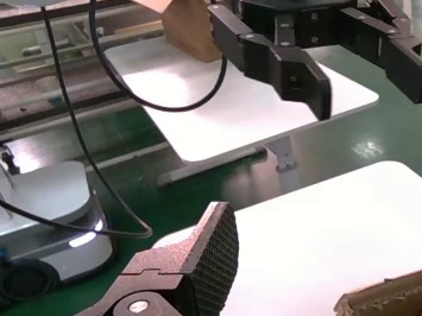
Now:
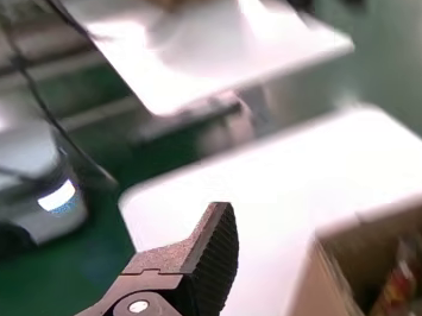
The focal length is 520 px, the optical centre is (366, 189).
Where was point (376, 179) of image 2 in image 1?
[398, 233]
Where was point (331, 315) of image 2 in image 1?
out of view
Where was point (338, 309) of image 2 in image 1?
out of view
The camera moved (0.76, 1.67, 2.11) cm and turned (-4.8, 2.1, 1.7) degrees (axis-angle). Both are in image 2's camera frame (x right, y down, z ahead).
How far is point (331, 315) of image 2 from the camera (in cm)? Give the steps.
Same point in image 1: out of view, so can't triangulate
Estimated depth: about 41.6 cm
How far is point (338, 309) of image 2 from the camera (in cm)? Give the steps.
Same point in image 1: out of view, so can't triangulate
Estimated depth: about 40.7 cm
